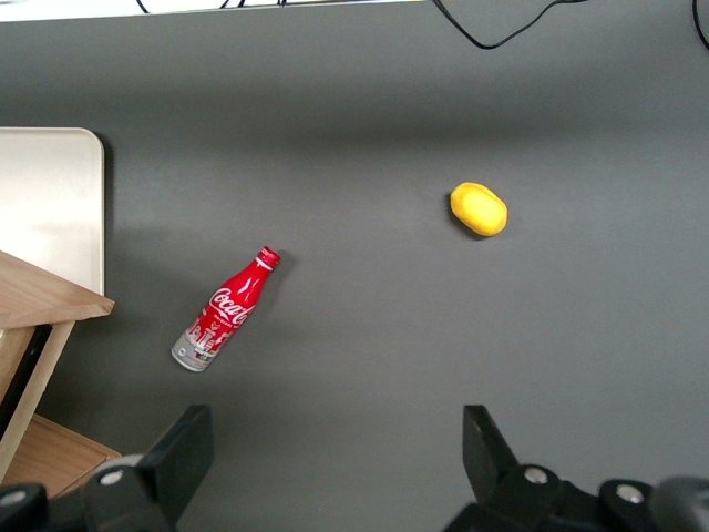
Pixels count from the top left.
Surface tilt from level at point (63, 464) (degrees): 88°
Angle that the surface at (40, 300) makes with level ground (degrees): 88°
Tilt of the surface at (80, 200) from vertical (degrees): 90°
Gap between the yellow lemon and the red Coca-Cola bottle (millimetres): 237 mm
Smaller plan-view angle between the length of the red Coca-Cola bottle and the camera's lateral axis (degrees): 50°
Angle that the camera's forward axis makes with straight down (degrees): 2°
